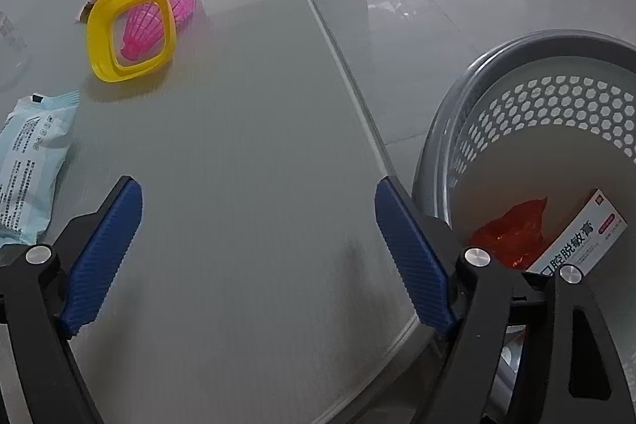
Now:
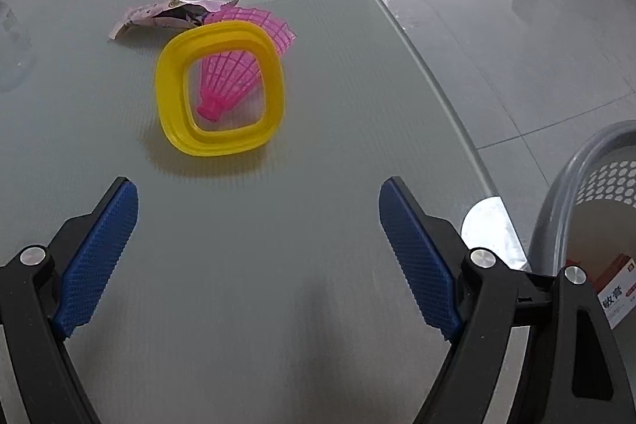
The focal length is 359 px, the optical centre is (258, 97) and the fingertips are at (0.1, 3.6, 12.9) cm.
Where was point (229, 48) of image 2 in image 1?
[140, 2]
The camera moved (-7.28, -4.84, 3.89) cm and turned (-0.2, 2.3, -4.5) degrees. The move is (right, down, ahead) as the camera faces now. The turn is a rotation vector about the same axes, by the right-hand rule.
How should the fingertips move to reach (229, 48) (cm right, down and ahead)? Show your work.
In image 1: (140, 2)
Lens distortion: too large to triangulate
Depth by eye ≈ 20.1 cm
Right of the camera = (x - centre x) × depth / focal length = (229 - 258) × 20.1 / 359 = -1.6 cm
Down from the camera = (y - centre y) × depth / focal length = (48 - 97) × 20.1 / 359 = -2.7 cm
From the fingertips = (right, down, depth) - fingertips = (-1.6, -2.7, 20.1) - (0.1, 3.6, 12.9) = (-1.7, -6.3, 7.2) cm
Between the fingers? no
